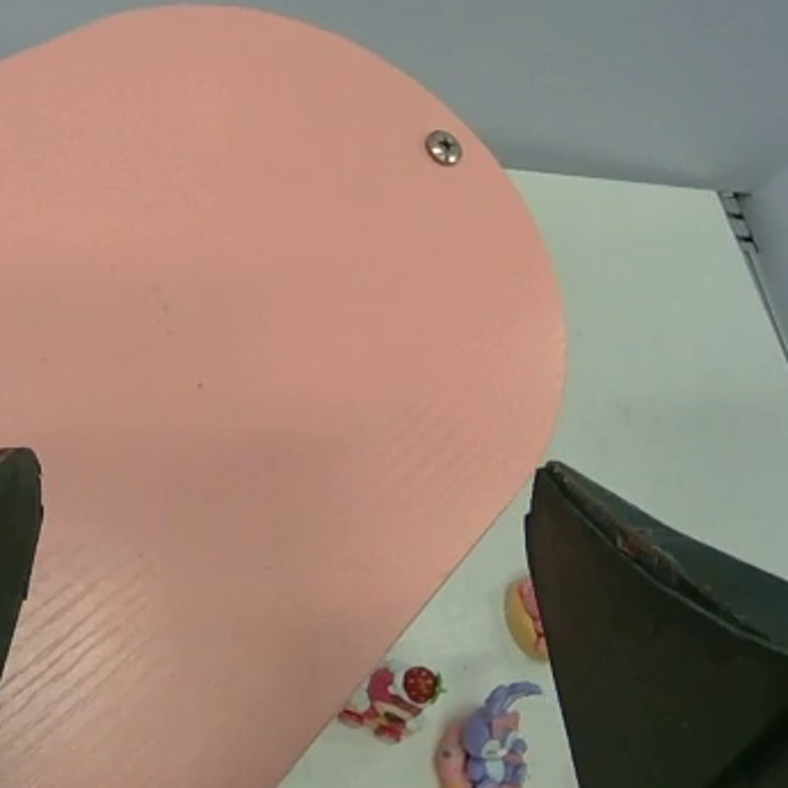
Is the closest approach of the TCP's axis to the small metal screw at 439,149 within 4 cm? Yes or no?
no
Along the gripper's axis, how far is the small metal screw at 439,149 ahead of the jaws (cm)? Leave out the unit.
15.8
